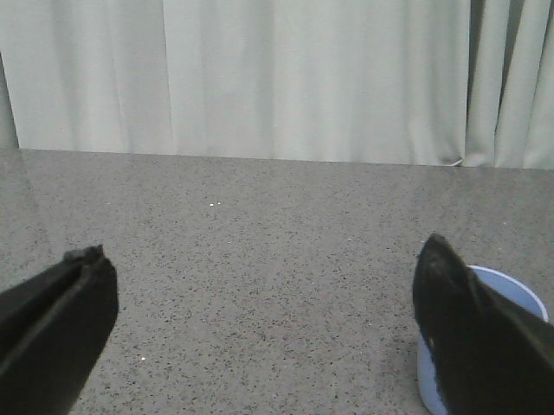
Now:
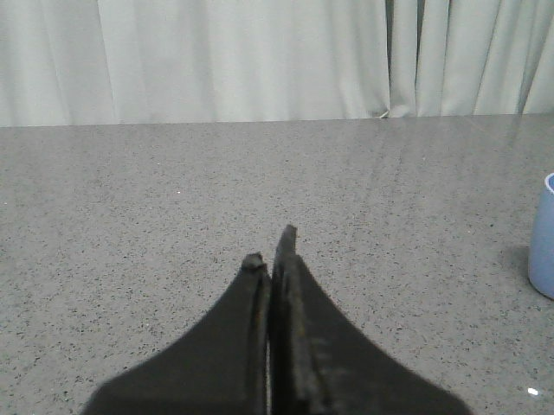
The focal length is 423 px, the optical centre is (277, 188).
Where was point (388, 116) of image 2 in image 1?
[461, 164]
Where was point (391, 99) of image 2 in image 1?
[467, 147]
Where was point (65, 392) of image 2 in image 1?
out of view
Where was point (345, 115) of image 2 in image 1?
[413, 160]
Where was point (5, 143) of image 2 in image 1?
[64, 168]
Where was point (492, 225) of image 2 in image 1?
out of view
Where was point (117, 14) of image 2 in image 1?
[183, 47]
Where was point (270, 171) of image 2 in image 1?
[328, 224]
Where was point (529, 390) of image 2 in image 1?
out of view
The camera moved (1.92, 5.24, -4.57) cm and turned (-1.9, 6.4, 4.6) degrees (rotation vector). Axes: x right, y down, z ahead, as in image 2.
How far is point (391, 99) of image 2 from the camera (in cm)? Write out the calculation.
In image 1: (467, 147)
Lens distortion: small
With the camera's turn undone = (467, 147) rotated by (1.9, -6.4, -4.6) degrees = (409, 122)
Shift in y = 122 − 99 = 23 px
Pixels from centre = 122 − 188 = -66 px
Depth = (focal length × move down − pixels from centre × move ahead) ÷ shift = (423 × 5.24 − (-66) × (-4.57)) ÷ 23 = (2216.52 − 301.62) ÷ 23 = 1914.9 ÷ 23 = 83.3 cm
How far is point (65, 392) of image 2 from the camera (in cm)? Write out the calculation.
In image 1: out of view, so can't triangulate
Estimated depth ≈ 31.2 cm
